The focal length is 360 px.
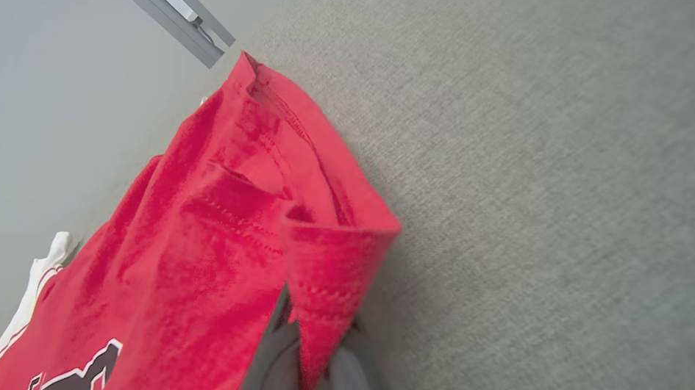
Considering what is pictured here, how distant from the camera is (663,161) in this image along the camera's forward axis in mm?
94

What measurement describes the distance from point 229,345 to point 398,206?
81 mm

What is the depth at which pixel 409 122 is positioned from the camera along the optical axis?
148 mm

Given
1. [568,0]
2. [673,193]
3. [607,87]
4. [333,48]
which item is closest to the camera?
[673,193]

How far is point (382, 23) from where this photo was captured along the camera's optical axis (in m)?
0.195

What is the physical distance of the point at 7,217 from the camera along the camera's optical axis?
660mm

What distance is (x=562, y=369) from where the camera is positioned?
82mm

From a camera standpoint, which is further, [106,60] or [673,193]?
[106,60]

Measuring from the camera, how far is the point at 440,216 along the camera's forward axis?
0.119 meters

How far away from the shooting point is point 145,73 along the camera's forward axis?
632 mm

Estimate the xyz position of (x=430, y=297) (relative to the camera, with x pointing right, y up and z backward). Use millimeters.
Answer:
(25, -31, -107)

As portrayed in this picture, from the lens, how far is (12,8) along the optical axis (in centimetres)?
52.2

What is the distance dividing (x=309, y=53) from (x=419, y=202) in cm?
13.9

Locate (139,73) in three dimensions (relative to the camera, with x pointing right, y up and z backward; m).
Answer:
(-0.364, 0.213, -0.630)

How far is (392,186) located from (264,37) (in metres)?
0.220

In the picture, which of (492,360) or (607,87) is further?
(607,87)

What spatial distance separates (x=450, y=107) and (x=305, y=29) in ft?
0.485

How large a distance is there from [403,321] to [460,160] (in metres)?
0.056

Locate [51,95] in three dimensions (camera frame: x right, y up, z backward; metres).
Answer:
(-0.508, 0.174, -0.595)

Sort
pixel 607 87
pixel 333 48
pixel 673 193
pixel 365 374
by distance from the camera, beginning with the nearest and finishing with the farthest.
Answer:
pixel 365 374
pixel 673 193
pixel 607 87
pixel 333 48

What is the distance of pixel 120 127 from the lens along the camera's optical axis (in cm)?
65.9

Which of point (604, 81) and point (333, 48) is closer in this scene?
point (604, 81)

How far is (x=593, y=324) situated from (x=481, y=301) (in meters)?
0.025
